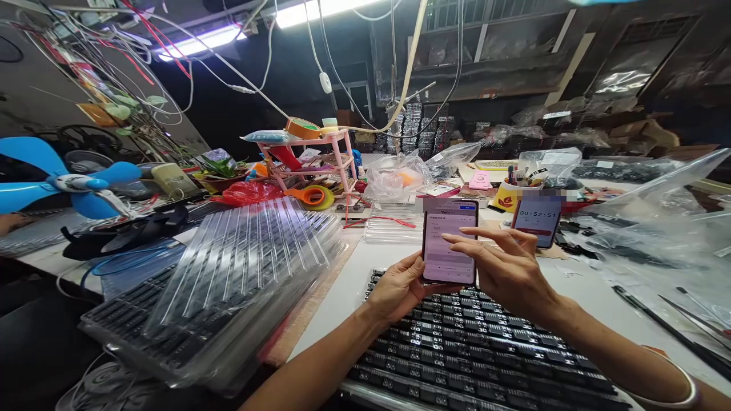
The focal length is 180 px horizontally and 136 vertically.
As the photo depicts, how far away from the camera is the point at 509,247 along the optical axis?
0.19 m

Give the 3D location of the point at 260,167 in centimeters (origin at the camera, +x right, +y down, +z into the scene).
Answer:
(-49.8, -21.5, 78.8)

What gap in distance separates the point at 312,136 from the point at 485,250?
61.4 cm

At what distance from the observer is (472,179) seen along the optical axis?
0.77 m

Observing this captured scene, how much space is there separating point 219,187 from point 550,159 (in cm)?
135.5

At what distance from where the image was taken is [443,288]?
25.9 centimetres

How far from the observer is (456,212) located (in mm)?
265

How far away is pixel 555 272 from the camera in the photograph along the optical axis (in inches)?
14.32

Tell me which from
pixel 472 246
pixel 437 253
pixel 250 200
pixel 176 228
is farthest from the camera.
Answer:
pixel 250 200

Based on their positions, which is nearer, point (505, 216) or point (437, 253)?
point (437, 253)

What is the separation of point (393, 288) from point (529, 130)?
3.13 m

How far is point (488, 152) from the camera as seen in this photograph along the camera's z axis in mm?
2492

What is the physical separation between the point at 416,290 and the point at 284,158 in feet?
2.10

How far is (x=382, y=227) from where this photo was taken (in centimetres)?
52.6

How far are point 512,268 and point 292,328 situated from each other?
0.37 meters

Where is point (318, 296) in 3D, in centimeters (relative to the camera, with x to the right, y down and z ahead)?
(-10.9, 24.7, 35.7)

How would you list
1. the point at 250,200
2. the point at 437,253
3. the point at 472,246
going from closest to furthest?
the point at 472,246
the point at 437,253
the point at 250,200

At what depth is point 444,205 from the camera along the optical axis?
0.27 m

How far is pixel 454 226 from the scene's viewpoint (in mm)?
264

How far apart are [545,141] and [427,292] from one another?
9.892ft

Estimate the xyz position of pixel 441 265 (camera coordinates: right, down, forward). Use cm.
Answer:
(10.0, 11.9, 25.9)

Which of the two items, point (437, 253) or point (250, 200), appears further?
point (250, 200)
